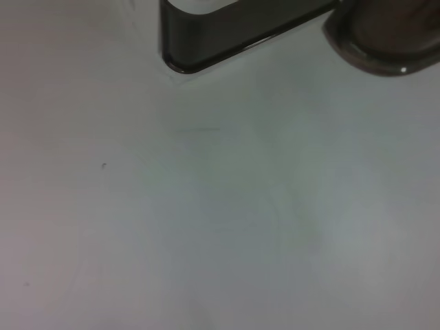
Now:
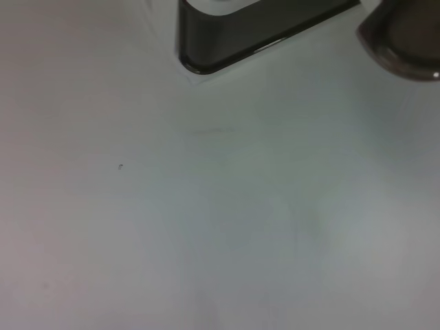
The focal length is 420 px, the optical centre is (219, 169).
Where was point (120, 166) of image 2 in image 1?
[104, 165]
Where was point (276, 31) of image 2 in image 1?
[260, 30]
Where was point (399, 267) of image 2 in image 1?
[383, 264]
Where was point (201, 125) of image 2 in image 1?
[186, 124]
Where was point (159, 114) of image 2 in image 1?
[144, 114]
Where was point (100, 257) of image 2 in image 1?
[84, 257]
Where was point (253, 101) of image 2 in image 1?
[237, 100]
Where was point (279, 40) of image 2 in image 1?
[263, 40]
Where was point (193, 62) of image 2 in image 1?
[177, 62]
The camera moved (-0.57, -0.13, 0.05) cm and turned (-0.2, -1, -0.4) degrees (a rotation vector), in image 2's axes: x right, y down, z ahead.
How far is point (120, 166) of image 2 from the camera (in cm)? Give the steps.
Same point in image 1: (104, 165)
Lens distortion: small
Corrected for the turn = (104, 165) rotated by (0.2, 1, 0.4) degrees = (112, 163)
Parallax in x = 112 - 120 = -8 px, too small to triangulate
Depth ≈ 29.4 cm
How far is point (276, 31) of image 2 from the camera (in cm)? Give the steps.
Same point in image 1: (260, 30)
Lens distortion: small
Corrected for the turn = (260, 30) rotated by (0.2, 1, 0.4) degrees = (268, 28)
Parallax in x = 268 - 276 = -8 px, too small to triangulate
Depth ≈ 28.6 cm
